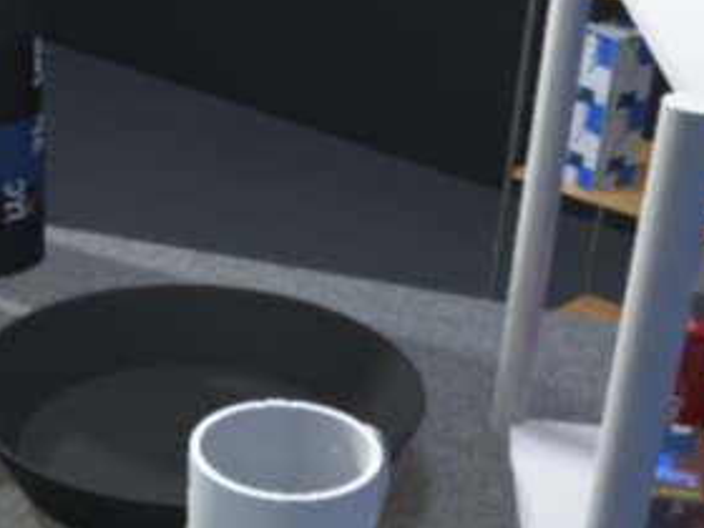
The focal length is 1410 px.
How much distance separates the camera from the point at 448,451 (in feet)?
2.53

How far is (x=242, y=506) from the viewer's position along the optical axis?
53.5 cm

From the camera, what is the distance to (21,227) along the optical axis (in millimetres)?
928

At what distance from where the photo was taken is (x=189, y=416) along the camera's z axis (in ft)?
2.54

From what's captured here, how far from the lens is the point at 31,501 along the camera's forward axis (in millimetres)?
684

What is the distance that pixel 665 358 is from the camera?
431mm
